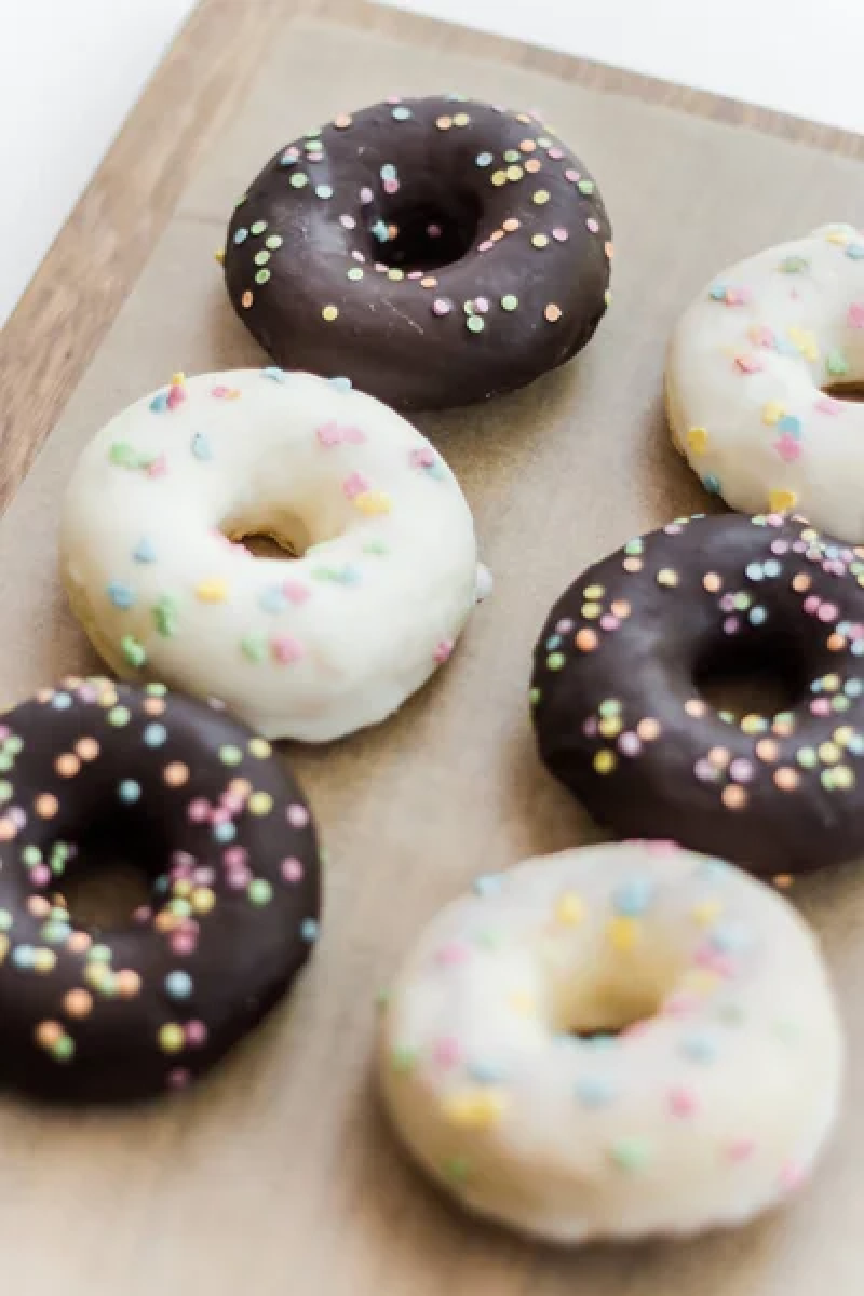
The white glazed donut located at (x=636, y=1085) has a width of three inches.
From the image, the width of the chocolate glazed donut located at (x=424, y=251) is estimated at three inches.
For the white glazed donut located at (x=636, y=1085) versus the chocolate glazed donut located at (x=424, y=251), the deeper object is the chocolate glazed donut.
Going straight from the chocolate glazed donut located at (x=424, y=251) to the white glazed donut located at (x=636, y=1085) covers eight inches.
